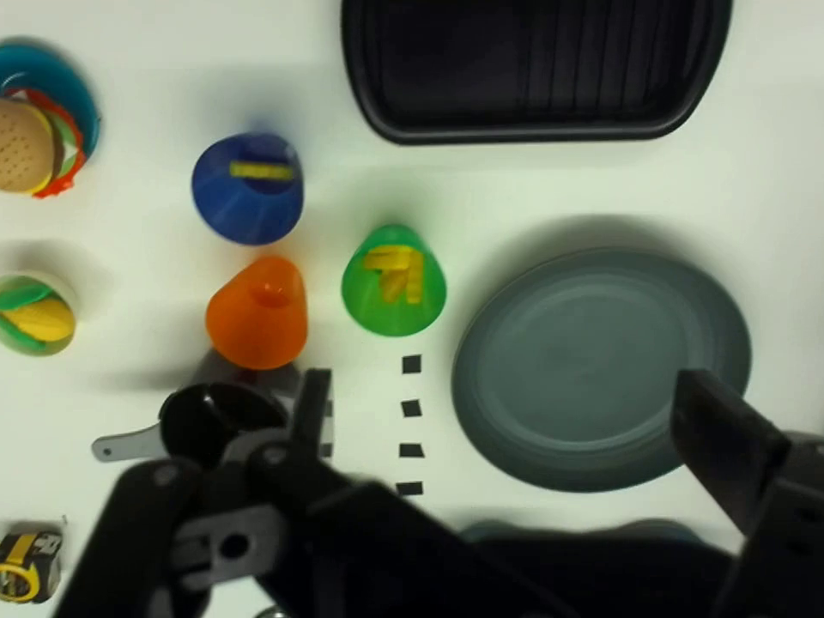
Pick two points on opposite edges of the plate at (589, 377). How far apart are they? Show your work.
Physical span ≈ 24.2 cm
Edges: (505, 472), (686, 266)
Apparent span = √((686 - 505)² + (472 - 266)²) = 274 px
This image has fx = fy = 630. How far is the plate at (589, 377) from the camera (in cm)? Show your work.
Distance from the camera = focal length · physical span / apparent span = 630 · 24.2 / 274 = 55.6 cm
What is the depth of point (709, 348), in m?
0.547
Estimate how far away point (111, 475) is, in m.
0.662
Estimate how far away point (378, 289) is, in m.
0.501
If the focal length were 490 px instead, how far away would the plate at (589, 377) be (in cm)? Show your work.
Distance from the camera = focal length · physical span / apparent span = 490 · 24.2 / 274 = 43.3 cm
